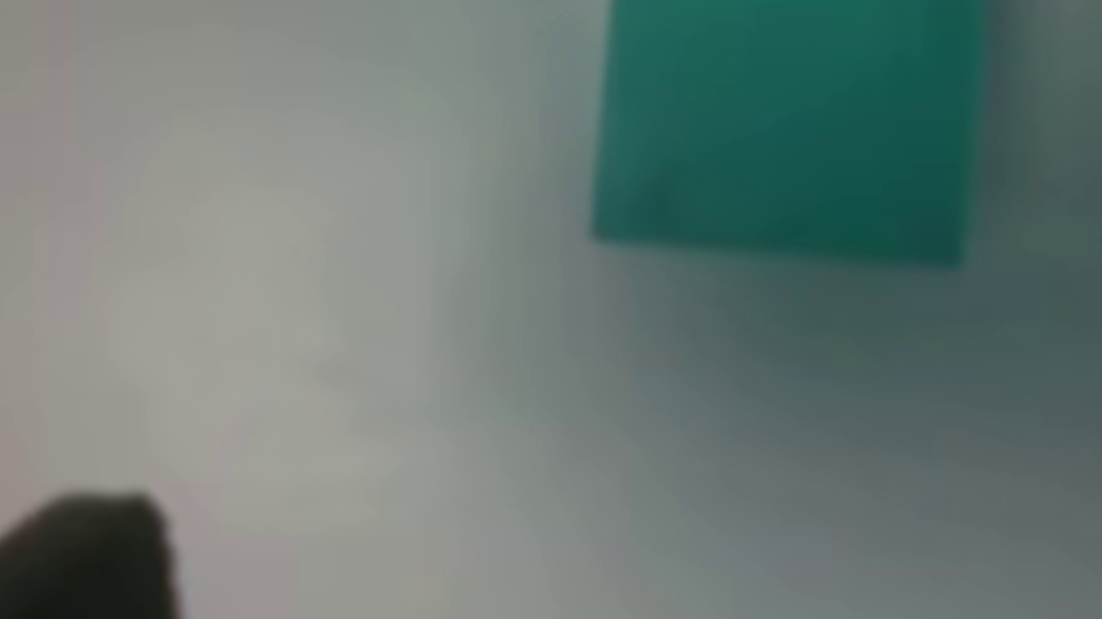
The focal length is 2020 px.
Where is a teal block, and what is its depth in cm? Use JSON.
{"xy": [800, 24], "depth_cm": 22.1}
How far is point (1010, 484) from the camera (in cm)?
25.4
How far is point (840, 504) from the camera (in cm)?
25.3
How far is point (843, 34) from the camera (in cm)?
22.1
